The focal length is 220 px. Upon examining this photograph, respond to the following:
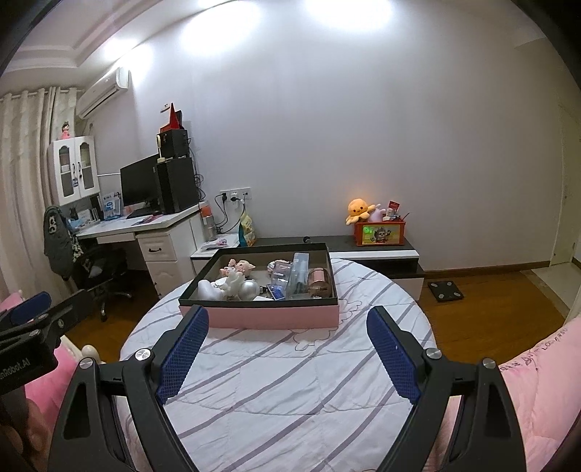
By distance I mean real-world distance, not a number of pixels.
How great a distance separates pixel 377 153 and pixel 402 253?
0.696 m

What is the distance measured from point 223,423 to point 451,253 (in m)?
1.936

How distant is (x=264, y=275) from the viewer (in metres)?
0.527

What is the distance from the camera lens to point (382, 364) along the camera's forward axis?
0.846 feet

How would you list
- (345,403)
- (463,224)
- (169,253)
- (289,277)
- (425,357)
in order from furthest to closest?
(463,224)
(169,253)
(289,277)
(345,403)
(425,357)

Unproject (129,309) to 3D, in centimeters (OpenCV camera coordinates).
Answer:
(-136.0, 52.7, 154.8)

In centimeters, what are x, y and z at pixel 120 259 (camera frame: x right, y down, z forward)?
(-151.6, 9.7, 163.6)

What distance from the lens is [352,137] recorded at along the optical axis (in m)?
1.324

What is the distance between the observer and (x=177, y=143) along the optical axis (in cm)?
128.4

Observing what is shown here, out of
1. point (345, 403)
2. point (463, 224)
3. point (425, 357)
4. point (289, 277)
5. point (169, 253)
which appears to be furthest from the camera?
point (463, 224)

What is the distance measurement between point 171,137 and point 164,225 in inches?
23.89

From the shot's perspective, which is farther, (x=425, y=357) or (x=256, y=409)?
(x=256, y=409)

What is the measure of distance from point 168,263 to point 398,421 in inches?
56.09

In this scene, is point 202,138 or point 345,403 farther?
point 202,138

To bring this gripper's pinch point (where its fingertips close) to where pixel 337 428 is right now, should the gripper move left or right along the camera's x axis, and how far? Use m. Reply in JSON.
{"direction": "right", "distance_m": 0.055}

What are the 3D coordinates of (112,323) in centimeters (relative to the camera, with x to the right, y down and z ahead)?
(-144.1, 61.7, 136.3)

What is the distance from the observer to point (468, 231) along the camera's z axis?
1383mm

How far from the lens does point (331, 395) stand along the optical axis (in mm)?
228

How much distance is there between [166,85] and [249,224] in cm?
145.5

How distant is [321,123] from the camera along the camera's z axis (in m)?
1.322

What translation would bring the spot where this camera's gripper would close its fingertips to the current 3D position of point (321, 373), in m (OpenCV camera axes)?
(0.047, 0.129, 0.135)

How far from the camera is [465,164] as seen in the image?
3.947 feet

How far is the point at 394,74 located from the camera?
107.2 centimetres

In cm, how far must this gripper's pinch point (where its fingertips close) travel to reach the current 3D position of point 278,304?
21.8

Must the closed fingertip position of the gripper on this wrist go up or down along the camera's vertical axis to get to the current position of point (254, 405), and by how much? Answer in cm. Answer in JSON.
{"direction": "down", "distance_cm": 15.5}

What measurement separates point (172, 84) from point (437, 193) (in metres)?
2.280

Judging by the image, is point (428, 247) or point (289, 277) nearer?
point (289, 277)
